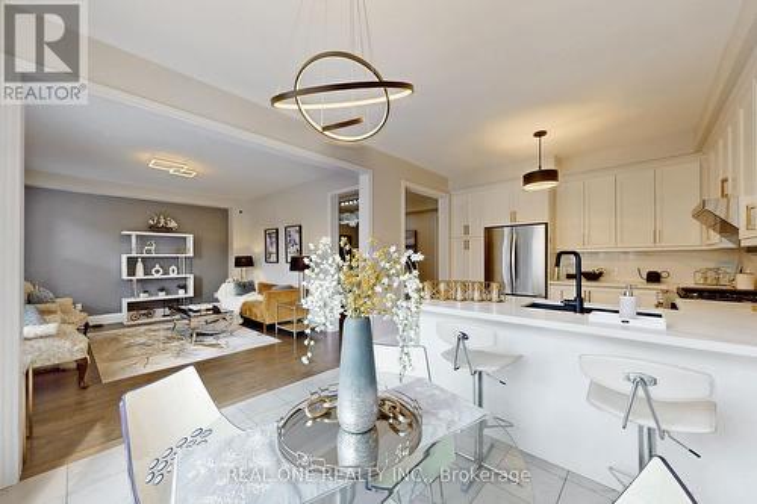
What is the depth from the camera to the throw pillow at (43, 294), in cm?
447.3
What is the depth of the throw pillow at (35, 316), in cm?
314.8
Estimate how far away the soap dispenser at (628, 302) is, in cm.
170.3
